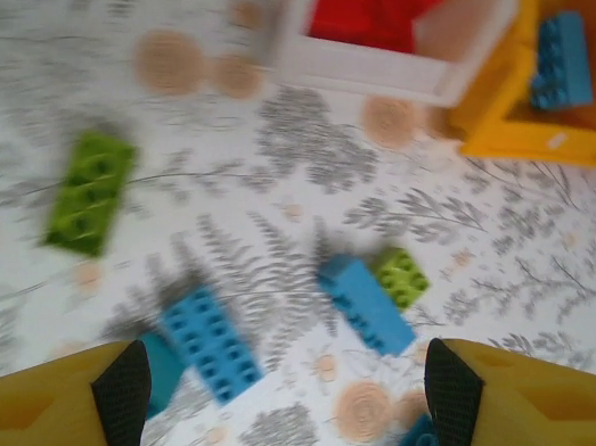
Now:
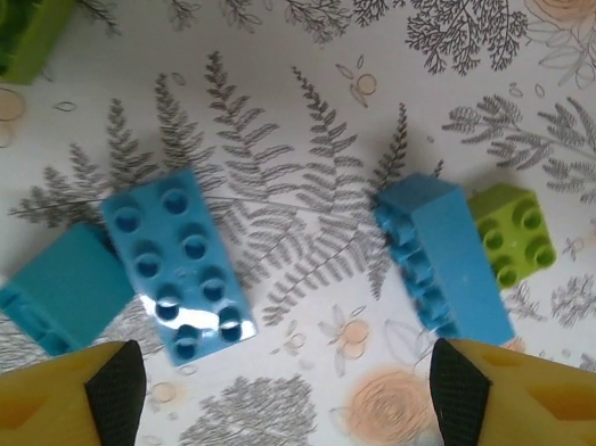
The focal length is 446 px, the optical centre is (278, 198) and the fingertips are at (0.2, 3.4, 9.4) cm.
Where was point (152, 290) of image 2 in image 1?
[197, 362]
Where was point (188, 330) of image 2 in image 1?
[222, 382]
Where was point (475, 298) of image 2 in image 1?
[386, 320]
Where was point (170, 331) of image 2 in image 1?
[212, 387]
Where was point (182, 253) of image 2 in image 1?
[210, 335]
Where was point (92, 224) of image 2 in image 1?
[151, 332]
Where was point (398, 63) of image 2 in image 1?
[309, 194]
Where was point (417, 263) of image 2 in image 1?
[349, 307]
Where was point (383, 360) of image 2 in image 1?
[349, 377]
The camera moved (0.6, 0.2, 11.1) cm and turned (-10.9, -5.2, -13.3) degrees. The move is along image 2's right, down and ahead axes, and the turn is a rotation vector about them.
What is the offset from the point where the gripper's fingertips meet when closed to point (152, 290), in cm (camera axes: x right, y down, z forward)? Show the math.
Match in image 1: (197, 362)
Lens distortion: small
Without the rotation = (197, 362) rotated by (10.9, 5.2, 13.3) degrees = (217, 253)
Shift in x = 217 − 152 = 65 px
Pixels from centre = 217 − 278 = -61 px
Depth = (focal length × move right − pixels from centre × move ahead) ÷ shift = (446 × 0.6 − (-61) × 11.1) ÷ 65 = (267.6 − (-677.1)) ÷ 65 = 944.7 ÷ 65 = 14.5 cm
Right of the camera = (x − centre x) × depth ÷ focal length = (152 − 278) × 14.5 ÷ 446 = -4.1 cm
Down from the camera = (y − centre y) × depth ÷ focal length = (290 − 198) × 14.5 ÷ 446 = 3.0 cm
Offset = (right, down, depth) − fingertips = (-4.1, 3.0, 14.5) − (0.2, 3.4, 9.4) = (-4.3, -0.4, 5.1) cm
Between the fingers? no
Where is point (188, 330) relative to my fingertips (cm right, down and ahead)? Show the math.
Match in image 1: (222, 382)
Lens distortion: small
Without the rotation = (222, 382) rotated by (10.9, 5.2, 13.3) degrees = (236, 276)
Shift in y = 276 − 330 = -54 px
Pixels from centre = 276 − 198 = 78 px
Depth = (focal length × move down − pixels from centre × move ahead) ÷ shift = (446 × 0.2 − 78 × 11.1) ÷ (-54) = (89.2 − 865.8) ÷ (-54) = -776.6 ÷ (-54) = 14.4 cm
Right of the camera = (x − centre x) × depth ÷ focal length = (188 − 278) × 14.4 ÷ 446 = -2.9 cm
Down from the camera = (y − centre y) × depth ÷ focal length = (330 − 198) × 14.4 ÷ 446 = 4.3 cm
Offset = (right, down, depth) − fingertips = (-2.9, 4.3, 14.4) − (0.2, 3.4, 9.4) = (-3.1, 0.9, 5.0) cm
Between the fingers? no
